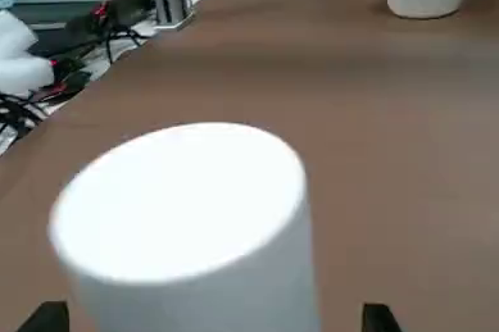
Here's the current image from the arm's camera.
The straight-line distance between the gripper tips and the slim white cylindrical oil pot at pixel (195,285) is 2.5 inches.
